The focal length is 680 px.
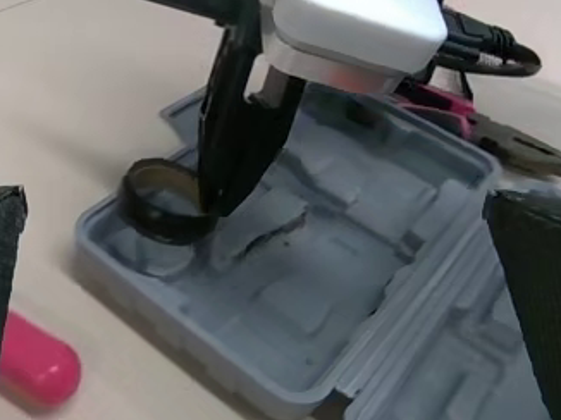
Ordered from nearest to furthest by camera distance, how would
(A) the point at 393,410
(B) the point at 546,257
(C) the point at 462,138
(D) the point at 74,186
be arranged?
(B) the point at 546,257 < (A) the point at 393,410 < (D) the point at 74,186 < (C) the point at 462,138

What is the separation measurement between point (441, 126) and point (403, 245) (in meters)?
0.116

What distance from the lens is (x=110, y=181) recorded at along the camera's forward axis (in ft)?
1.031

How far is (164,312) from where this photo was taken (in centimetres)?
25.6

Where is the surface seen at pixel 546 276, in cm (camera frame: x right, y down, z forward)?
(3.3, 0.8, 9.1)

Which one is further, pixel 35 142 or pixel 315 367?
pixel 35 142

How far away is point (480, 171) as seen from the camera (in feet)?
1.214

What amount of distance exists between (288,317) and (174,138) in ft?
0.401

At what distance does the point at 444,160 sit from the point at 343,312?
12.9 centimetres

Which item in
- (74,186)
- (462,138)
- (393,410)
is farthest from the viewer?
(462,138)

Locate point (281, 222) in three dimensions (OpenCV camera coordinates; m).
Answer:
(0.000, 0.005, 0.312)

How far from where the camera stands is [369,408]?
0.246 m

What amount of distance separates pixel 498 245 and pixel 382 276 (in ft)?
0.663

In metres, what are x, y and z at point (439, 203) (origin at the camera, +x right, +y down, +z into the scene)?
(0.076, -0.004, 0.343)

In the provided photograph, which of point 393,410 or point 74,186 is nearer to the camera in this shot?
point 393,410

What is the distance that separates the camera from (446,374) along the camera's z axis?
0.272 metres

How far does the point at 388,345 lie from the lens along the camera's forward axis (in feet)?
0.890

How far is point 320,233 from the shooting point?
316mm

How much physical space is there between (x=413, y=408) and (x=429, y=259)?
7.5 cm

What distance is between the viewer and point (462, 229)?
329 millimetres

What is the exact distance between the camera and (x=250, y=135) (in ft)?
0.851

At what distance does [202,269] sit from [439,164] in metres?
0.155
